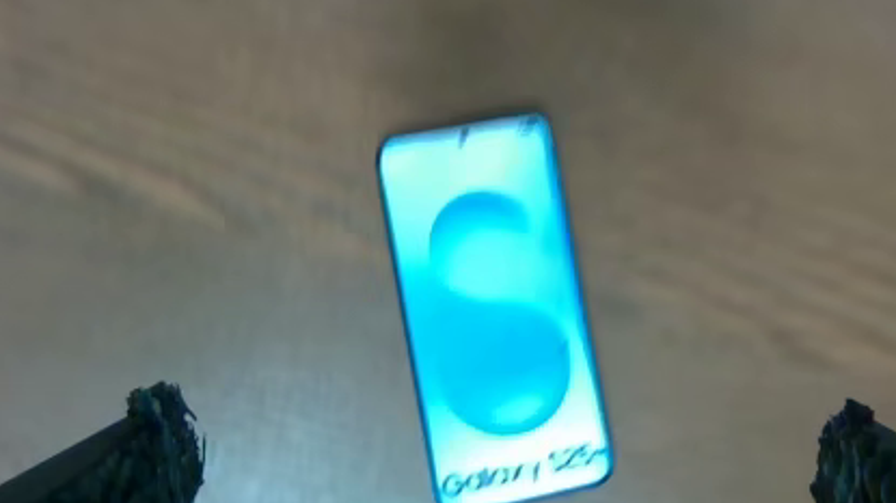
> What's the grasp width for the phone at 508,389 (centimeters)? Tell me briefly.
To grasp the phone at 508,389, the gripper must open about 7.4 cm.
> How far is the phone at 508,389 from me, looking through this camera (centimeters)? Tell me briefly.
Looking through the camera, the phone at 508,389 is about 28.8 cm away.
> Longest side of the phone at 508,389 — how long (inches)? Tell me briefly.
The actual length of the phone at 508,389 is close to 6.2 in.
